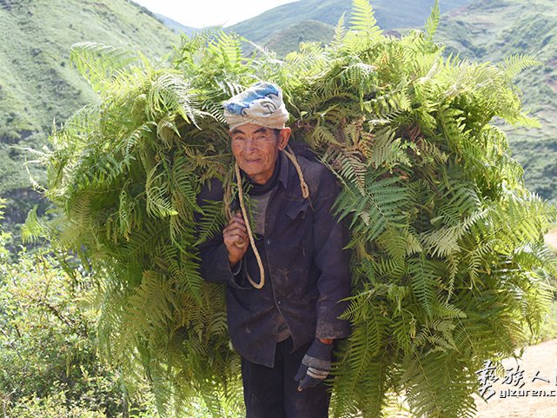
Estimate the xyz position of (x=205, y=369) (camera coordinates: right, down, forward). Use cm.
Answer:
(-37, 81, 316)

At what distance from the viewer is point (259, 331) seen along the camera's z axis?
110 inches

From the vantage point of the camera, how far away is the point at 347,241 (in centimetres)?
269

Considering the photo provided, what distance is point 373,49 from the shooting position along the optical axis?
9.15 ft

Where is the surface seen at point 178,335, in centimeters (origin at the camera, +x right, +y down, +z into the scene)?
(-49, 62, 309)

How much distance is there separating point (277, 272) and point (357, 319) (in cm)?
39

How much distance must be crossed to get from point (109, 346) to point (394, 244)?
147 cm

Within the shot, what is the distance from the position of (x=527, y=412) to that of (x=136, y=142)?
15.5 ft

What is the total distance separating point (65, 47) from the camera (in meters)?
46.0

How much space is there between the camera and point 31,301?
229 inches

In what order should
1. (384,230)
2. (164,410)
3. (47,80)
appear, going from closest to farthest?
1. (384,230)
2. (164,410)
3. (47,80)

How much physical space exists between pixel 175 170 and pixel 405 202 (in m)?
0.99

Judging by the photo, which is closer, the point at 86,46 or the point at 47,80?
the point at 86,46

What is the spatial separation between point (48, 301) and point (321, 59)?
4117mm

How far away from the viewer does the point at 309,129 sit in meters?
2.82

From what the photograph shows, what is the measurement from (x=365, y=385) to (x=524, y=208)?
1019 millimetres

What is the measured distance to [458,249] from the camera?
8.20 feet

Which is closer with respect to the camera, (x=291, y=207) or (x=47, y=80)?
(x=291, y=207)

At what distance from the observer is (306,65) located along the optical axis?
2.90 meters

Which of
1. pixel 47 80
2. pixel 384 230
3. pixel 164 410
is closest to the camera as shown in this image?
pixel 384 230

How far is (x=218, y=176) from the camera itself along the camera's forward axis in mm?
2767

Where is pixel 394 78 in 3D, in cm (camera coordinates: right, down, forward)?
(51, -57, 275)
